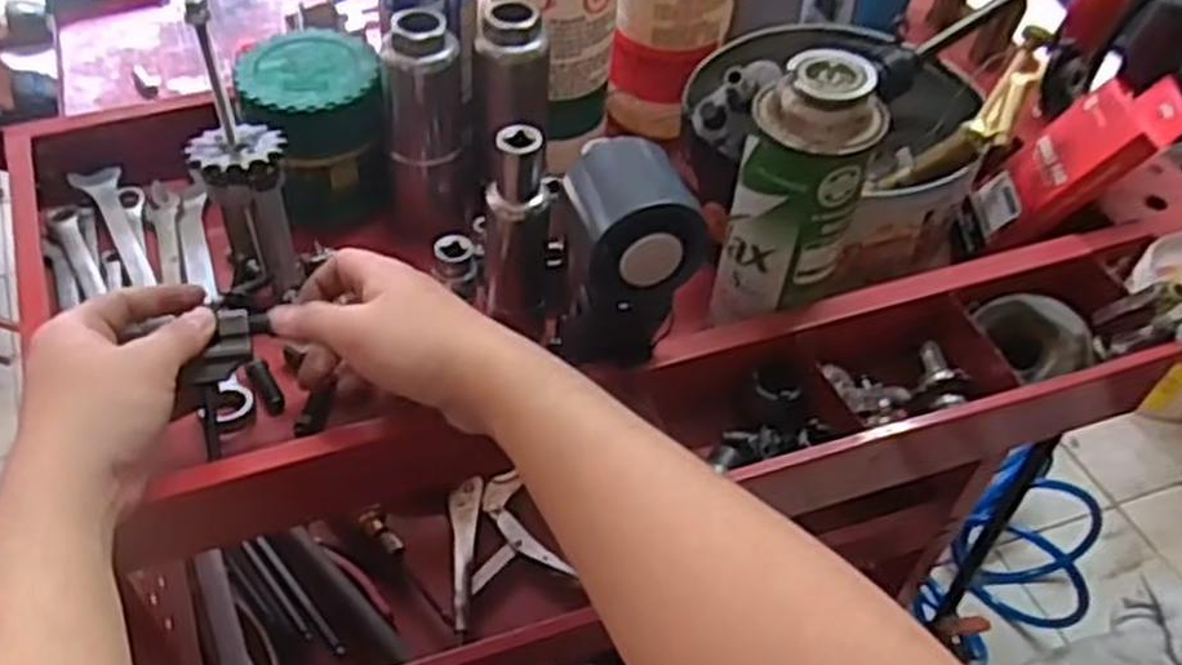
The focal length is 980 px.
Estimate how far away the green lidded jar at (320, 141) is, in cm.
68.0
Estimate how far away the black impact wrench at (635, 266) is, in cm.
50.6
